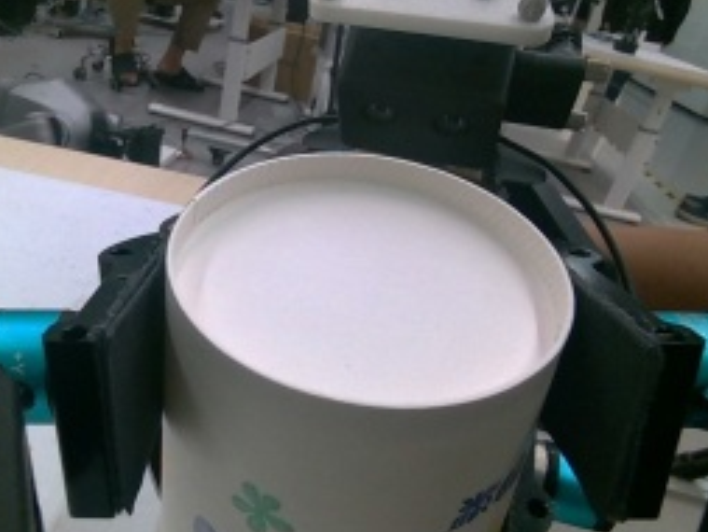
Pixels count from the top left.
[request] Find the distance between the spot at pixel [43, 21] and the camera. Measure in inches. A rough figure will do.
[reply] 130 in.
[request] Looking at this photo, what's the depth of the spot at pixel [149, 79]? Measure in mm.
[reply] 2920 mm.
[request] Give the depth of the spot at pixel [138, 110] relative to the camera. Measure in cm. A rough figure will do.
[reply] 256 cm.
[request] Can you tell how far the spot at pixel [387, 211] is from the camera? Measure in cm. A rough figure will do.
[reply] 10 cm.
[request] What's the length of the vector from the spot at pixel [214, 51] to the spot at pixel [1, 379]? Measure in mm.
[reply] 3743 mm.
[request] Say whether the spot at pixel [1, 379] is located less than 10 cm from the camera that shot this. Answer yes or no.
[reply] Yes.
